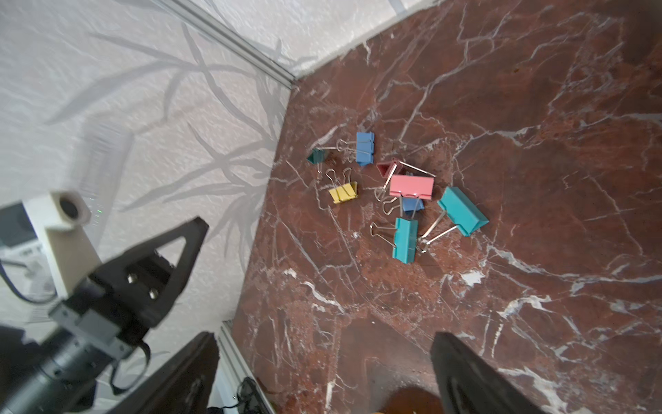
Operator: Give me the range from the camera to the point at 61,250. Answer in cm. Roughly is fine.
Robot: 19 cm
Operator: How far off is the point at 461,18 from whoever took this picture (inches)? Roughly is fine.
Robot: 13 in
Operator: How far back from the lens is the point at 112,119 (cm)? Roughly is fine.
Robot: 51 cm
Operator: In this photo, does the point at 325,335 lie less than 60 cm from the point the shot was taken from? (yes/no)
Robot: yes
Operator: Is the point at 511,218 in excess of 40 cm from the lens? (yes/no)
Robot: no
